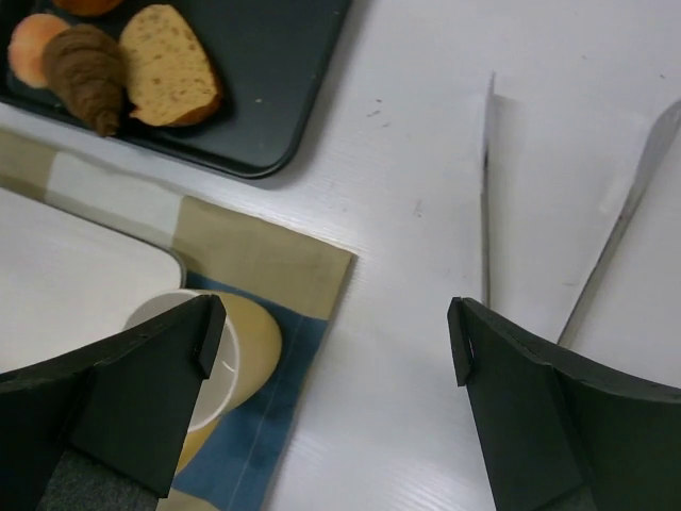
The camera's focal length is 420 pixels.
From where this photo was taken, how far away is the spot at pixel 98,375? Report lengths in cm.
8cm

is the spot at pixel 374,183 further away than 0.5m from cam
No

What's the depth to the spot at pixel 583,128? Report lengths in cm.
30cm

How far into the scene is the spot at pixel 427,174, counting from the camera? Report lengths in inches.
13in

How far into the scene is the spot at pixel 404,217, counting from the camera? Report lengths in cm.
32cm

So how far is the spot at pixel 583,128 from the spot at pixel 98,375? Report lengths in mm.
334mm

